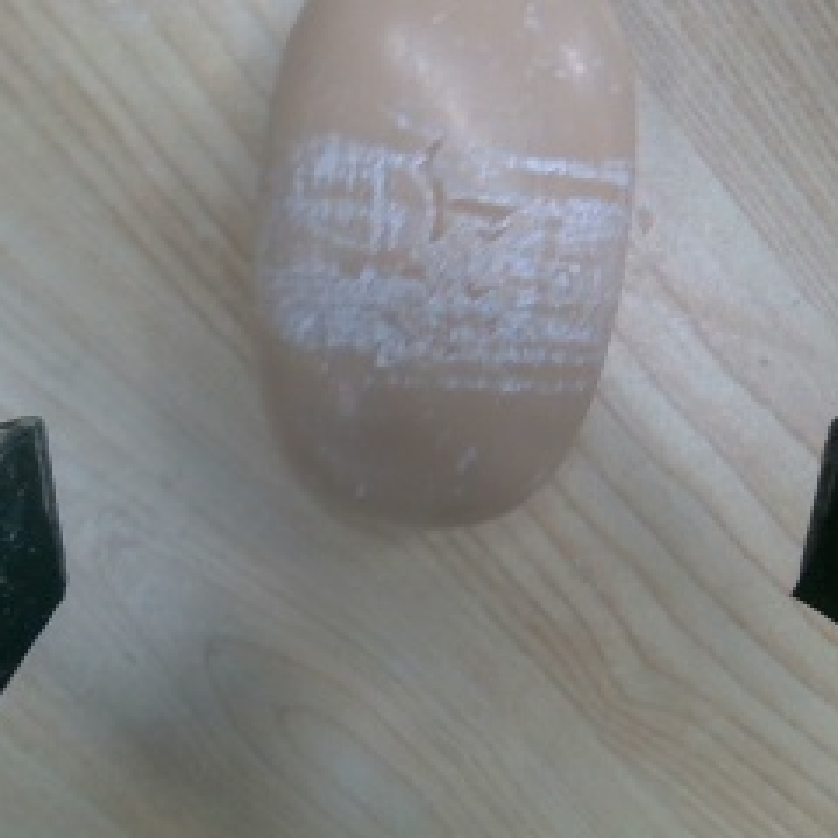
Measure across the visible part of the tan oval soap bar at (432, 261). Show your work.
True size ≈ 5.6 cm
Opposite edges: (256, 261), (623, 261)
Apparent size = 623 - 256 = 367 px
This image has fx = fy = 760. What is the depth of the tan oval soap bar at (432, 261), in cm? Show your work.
Distance from the camera = focal length * true size / apparent size = 760 * 5.6 / 367 = 11.6 cm
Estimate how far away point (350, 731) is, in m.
0.160
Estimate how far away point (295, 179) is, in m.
0.109
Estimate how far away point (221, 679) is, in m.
0.156
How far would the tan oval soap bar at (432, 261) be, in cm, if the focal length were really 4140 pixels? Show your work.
Distance from the camera = focal length * true size / apparent size = 4140 * 5.6 / 367 = 63.2 cm
